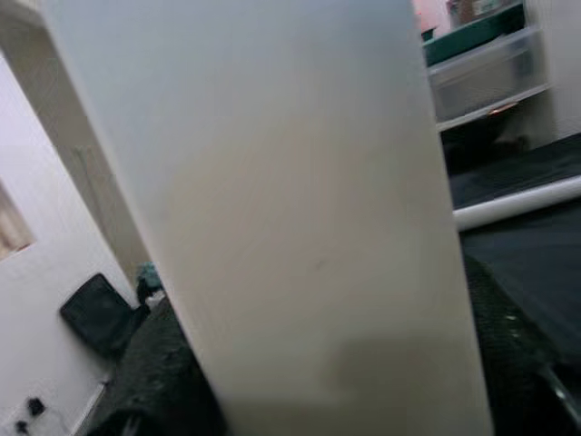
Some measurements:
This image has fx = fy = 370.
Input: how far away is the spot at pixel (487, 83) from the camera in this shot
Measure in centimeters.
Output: 86.7 cm
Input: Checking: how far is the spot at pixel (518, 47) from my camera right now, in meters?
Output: 0.848 m
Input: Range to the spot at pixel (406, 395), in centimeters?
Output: 6.0 cm
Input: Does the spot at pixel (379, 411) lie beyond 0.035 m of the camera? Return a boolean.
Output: true
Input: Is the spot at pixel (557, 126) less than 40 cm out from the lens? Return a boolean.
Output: false
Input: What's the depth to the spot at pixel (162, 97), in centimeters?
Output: 6.0 cm
